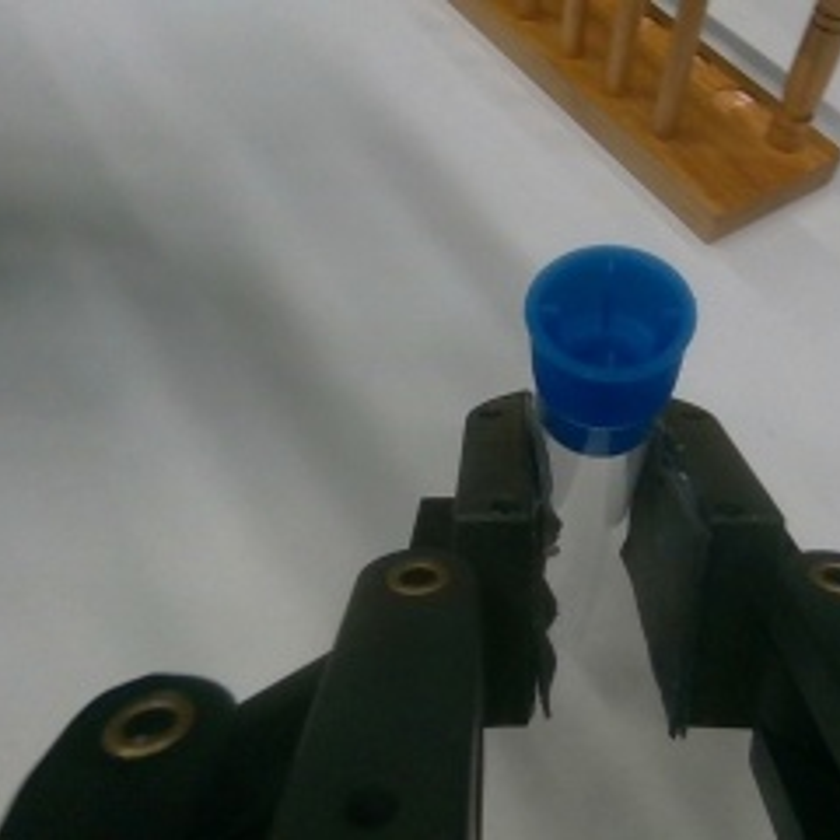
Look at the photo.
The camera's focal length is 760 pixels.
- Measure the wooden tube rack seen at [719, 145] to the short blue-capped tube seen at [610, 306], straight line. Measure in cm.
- Looks like 25.3 centimetres.
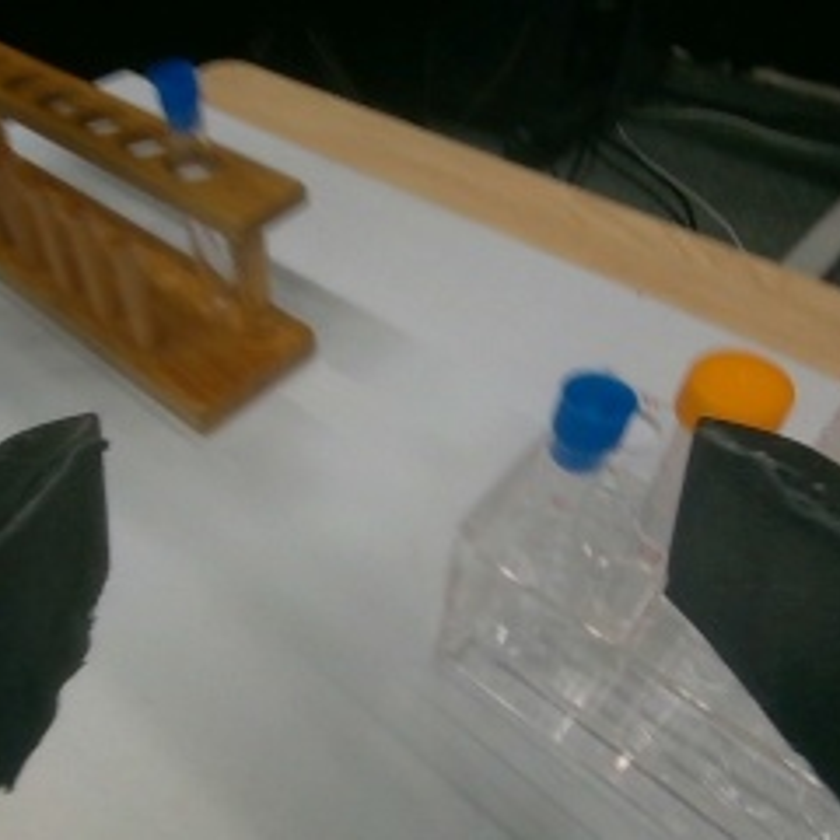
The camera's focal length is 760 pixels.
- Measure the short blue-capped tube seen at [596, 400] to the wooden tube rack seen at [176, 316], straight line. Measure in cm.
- Looks like 22.2 centimetres.
